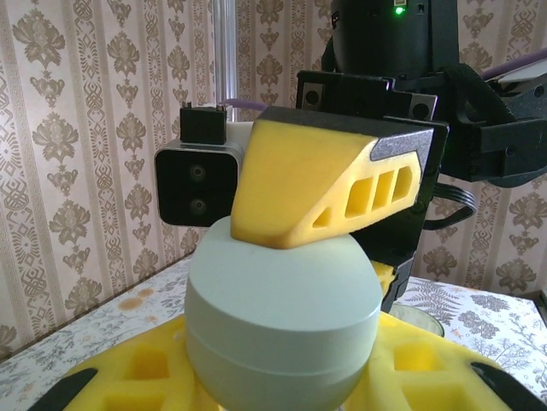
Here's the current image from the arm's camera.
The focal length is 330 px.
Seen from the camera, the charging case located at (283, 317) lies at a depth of 5.7 cm.
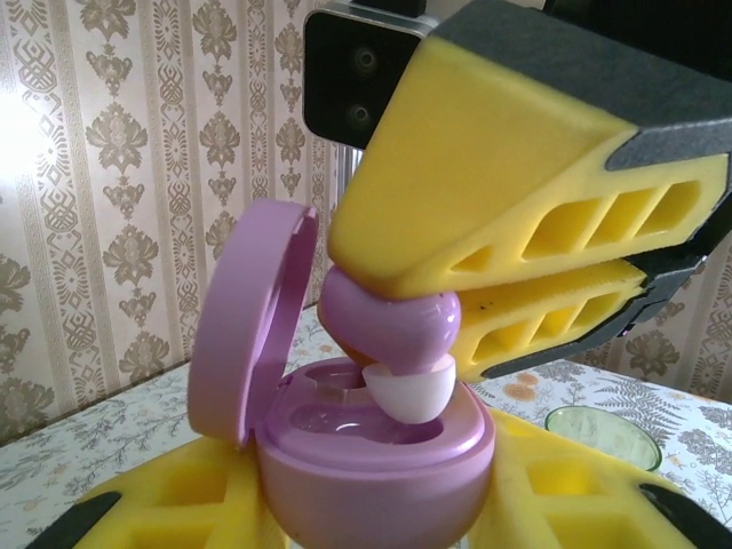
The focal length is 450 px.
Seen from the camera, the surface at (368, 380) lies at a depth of 6.7 cm.
